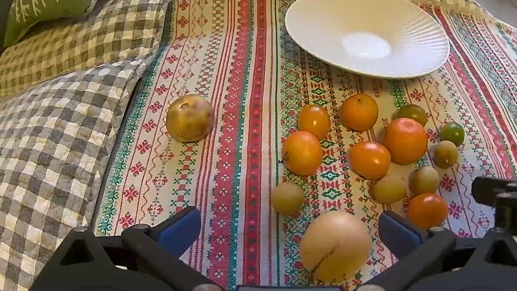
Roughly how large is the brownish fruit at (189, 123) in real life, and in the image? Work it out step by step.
Actual size ≈ 4.8 cm
Edges: (189, 94), (189, 142)
Apparent size = 142 - 94 = 48 px
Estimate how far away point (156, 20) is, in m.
0.340
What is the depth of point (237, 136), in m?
0.279
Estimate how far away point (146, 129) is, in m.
0.289
